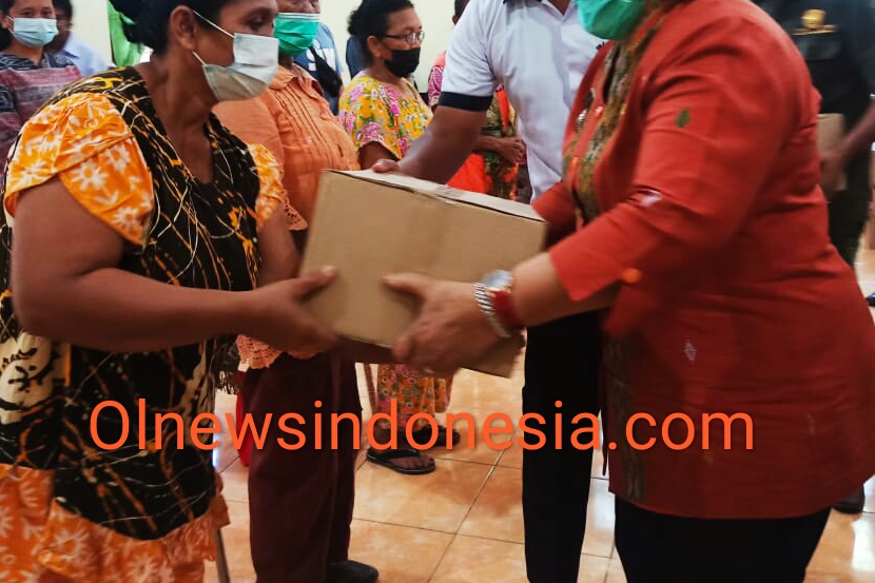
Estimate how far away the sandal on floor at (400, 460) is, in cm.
270.5
